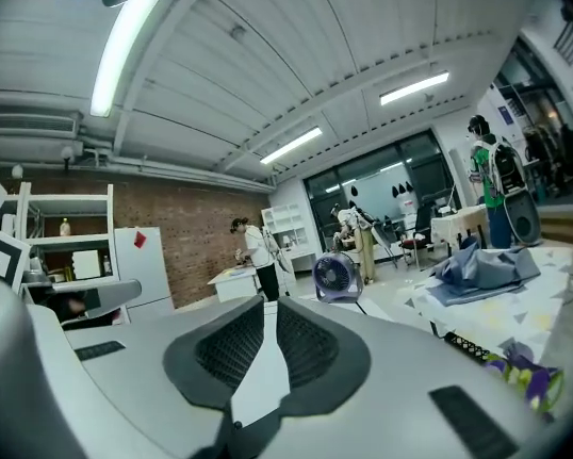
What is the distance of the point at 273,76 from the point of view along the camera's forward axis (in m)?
1.399

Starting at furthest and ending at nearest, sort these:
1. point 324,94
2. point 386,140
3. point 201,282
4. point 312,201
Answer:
point 312,201
point 386,140
point 201,282
point 324,94

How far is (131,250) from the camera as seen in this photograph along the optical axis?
4.129ft

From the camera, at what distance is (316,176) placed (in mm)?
4208

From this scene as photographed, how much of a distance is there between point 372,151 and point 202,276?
15.077 feet

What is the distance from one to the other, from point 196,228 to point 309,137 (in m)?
2.451

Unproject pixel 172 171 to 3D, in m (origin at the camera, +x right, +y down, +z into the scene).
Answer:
(-1.760, -0.868, 2.036)

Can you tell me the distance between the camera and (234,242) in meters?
3.254

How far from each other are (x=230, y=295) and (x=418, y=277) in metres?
2.607

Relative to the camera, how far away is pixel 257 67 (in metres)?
1.234

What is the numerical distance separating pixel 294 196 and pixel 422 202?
10.231 ft

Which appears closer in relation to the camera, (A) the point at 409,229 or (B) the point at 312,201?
(A) the point at 409,229

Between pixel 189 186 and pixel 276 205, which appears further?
pixel 276 205

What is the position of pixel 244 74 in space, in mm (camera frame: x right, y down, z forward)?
(-432, -1691, 1266)

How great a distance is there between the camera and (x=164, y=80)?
3.182ft

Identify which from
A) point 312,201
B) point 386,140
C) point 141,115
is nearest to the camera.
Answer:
point 141,115

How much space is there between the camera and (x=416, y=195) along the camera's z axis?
313.2cm

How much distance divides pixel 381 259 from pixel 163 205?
4.382m

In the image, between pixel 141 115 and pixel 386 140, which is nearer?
pixel 141 115

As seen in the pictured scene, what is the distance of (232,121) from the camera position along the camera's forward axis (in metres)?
1.970

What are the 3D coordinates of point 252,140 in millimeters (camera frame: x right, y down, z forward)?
(-562, -1532, 2472)

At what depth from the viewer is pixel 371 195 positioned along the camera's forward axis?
3702 millimetres

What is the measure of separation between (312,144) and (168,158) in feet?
9.472
